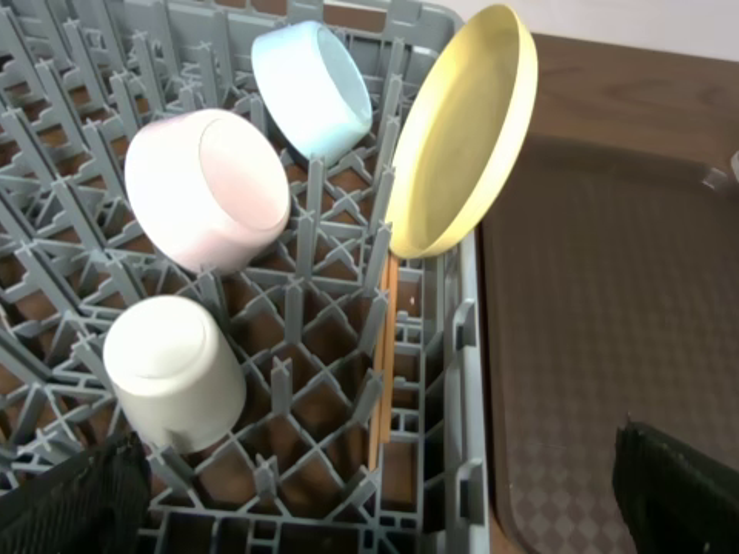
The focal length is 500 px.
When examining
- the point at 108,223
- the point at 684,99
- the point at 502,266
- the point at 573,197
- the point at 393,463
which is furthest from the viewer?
the point at 684,99

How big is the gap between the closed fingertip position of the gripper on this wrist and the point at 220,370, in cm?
19.9

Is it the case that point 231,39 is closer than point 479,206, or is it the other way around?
point 479,206

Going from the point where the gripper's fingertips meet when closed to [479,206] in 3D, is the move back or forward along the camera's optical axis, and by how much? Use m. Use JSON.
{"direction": "forward", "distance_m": 0.202}

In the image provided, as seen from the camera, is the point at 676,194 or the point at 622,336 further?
the point at 676,194

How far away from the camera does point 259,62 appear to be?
1.249ft

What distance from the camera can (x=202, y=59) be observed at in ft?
1.404

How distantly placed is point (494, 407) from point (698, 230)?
30.9 cm

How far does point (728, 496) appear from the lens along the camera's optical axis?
0.219 feet

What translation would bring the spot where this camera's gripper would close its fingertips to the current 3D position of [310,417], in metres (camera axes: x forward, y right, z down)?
(0.257, -0.041, 0.065)

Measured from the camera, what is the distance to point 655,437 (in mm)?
84

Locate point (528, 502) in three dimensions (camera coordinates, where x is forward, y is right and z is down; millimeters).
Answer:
(344, 110, 156)

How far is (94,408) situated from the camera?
332mm

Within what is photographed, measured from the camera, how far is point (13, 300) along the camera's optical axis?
14.52 inches

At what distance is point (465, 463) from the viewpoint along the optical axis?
0.262 m

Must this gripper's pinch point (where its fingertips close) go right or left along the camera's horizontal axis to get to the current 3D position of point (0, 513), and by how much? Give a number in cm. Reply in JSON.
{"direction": "left", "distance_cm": 4.5}

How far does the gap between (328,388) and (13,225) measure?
0.259 m

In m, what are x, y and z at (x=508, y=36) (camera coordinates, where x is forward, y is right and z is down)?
(0.324, 0.091, -0.157)

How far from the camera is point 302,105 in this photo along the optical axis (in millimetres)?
375

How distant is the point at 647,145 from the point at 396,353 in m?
0.405

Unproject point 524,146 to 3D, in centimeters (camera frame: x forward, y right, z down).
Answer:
(52.5, 16.3, -13.7)

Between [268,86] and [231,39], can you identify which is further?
[231,39]

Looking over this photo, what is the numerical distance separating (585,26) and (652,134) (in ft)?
0.596

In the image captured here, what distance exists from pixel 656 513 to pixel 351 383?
0.961ft

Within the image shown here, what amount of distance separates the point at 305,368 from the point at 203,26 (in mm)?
366

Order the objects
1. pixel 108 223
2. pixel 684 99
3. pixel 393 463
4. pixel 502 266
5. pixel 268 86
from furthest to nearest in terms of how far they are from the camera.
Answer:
pixel 684 99 → pixel 502 266 → pixel 108 223 → pixel 268 86 → pixel 393 463

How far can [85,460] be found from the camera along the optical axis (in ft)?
0.251
